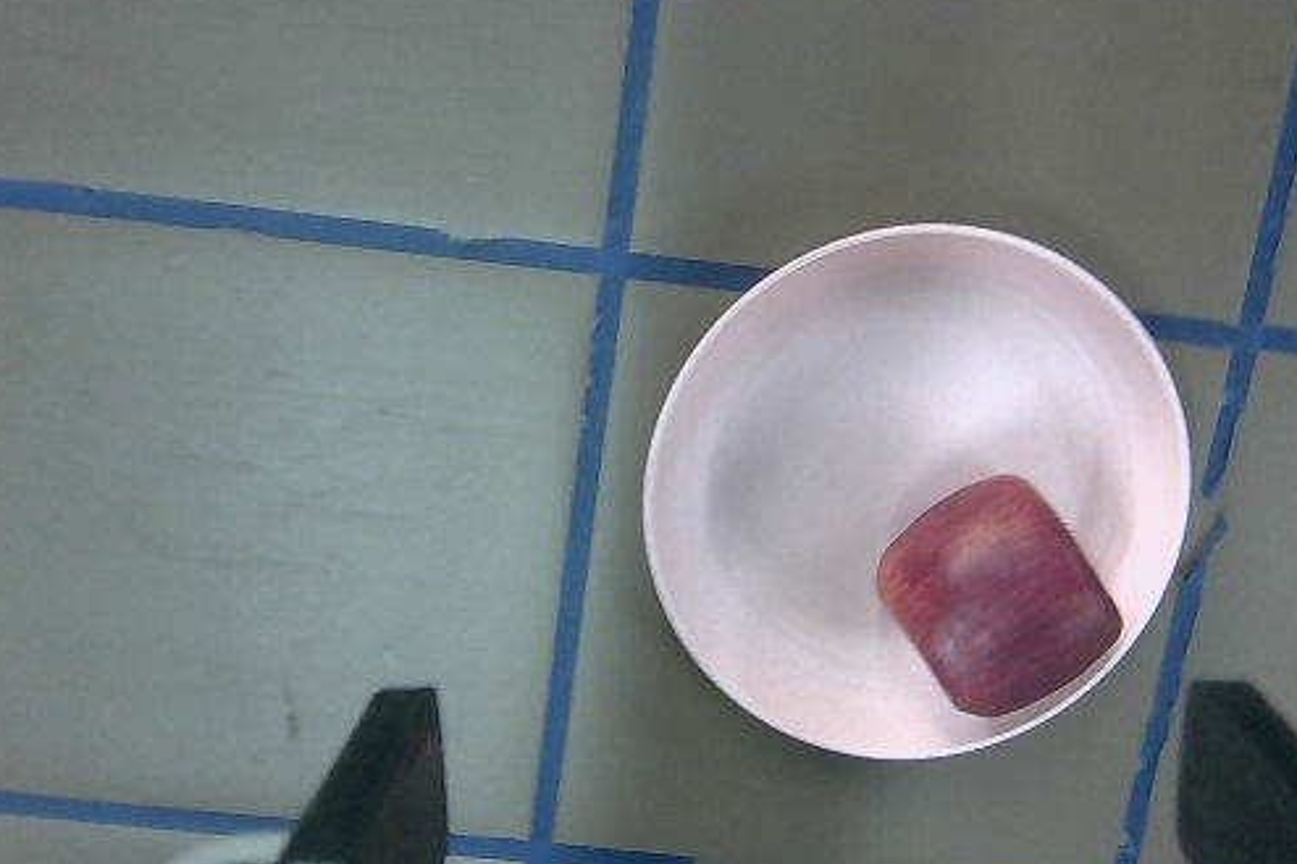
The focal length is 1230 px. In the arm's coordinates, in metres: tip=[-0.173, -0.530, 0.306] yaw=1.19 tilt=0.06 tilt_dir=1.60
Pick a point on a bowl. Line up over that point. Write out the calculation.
Bowl: at (912, 363)
Spot straight below the gripper: (726, 380)
Offset right in the picture: about 0.069 m
Offset up in the picture: about 0.003 m
Picture right, in the arm's axes = (cos(yaw), sin(yaw)) = (cos(1.19), sin(1.19)) = (0.372, 0.928)
Picture up, in the arm's axes = (-sin(yaw), cos(yaw)) = (-0.928, 0.372)
Move = offset right * picture right + offset up * picture up = 0.069 * (0.372, 0.928) + 0.003 * (-0.928, 0.372) = (0.023, 0.065) m
Target = tip + move = (-0.173, -0.530) + (0.023, 0.065) = (-0.150, -0.465) m
Distance to move = sqrt(0.023^2 + 0.065^2) = 0.069 m
Lined up already (within 0.02 m)? 0.069 >= 0.02, so no
